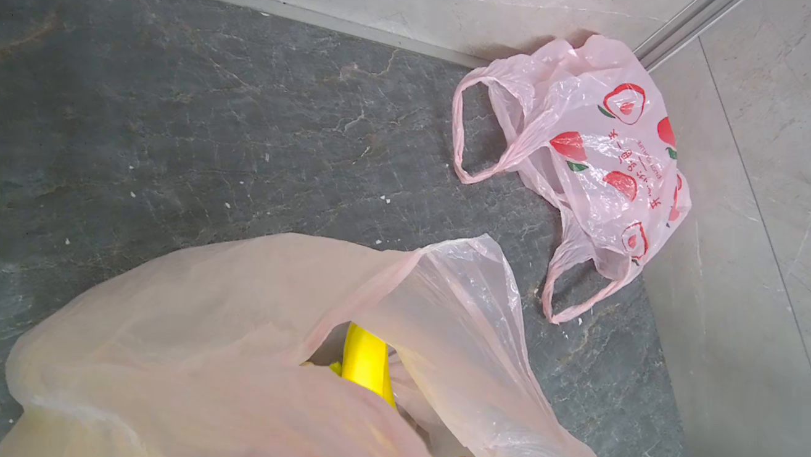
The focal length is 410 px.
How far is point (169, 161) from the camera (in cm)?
38.4
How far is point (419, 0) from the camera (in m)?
0.55
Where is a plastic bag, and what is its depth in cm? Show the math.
Pixel: (575, 101)
Opposite edges: (511, 57), (641, 267)
Apparent size = sqrt((641 - 511)^2 + (267 - 57)^2) = 247 px
Real size: about 35.0 cm
Distance from the camera = focal length * real size / apparent size = 410 * 35.0 / 247 = 58.1 cm
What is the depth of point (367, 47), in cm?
53.8
